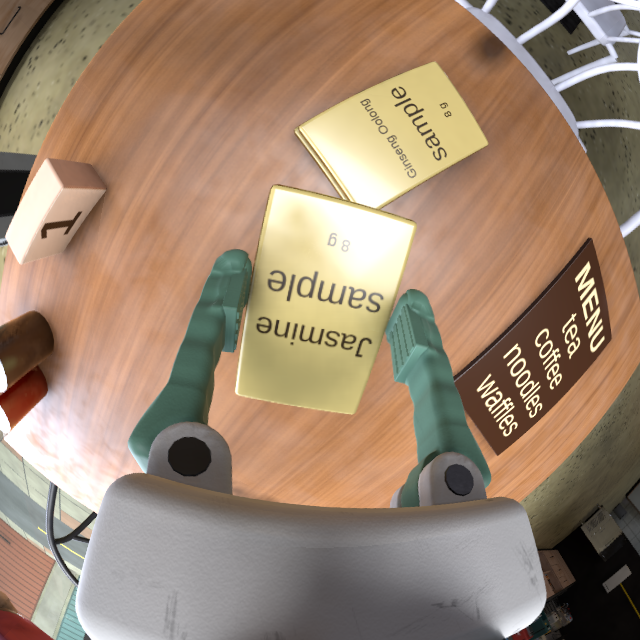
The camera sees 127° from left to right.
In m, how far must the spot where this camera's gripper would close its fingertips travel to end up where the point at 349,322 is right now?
0.02

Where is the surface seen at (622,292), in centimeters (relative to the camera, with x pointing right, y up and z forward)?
(36.8, 3.3, 21.3)

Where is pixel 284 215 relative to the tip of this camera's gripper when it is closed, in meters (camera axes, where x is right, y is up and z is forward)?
(-0.017, 0.034, -0.016)

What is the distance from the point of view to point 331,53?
0.443 ft

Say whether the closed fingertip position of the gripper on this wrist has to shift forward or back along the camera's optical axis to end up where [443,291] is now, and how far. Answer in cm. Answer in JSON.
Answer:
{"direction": "forward", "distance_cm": 6.3}

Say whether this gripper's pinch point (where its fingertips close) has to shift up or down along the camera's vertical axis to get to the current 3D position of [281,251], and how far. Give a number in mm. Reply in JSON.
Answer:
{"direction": "up", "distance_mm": 19}

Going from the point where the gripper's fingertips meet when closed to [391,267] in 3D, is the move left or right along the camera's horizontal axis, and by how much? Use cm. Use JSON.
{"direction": "right", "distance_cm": 3.1}

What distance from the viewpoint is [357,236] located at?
0.409 feet

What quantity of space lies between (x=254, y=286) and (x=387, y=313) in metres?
0.06

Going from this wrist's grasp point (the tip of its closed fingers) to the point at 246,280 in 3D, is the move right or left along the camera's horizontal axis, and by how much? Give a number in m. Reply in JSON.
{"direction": "left", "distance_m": 0.032}

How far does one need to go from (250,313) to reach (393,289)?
6.9 cm

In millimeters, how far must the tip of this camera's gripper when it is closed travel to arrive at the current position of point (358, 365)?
40

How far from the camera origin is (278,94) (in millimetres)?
145

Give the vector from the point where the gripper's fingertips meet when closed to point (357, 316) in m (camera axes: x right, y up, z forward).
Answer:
(0.016, -0.009, 0.002)

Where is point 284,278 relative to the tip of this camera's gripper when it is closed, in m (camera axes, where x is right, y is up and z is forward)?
(-0.018, 0.008, -0.006)

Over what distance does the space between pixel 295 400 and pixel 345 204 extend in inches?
4.03

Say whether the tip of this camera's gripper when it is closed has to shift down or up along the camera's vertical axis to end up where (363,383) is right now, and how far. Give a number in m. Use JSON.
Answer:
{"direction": "down", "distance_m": 0.045}

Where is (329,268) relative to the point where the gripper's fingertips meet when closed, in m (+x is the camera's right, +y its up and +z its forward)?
(0.003, 0.012, -0.007)

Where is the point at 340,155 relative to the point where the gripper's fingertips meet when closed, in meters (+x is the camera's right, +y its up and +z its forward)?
(0.010, 0.084, 0.013)

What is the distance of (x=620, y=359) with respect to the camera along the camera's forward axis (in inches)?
9.86
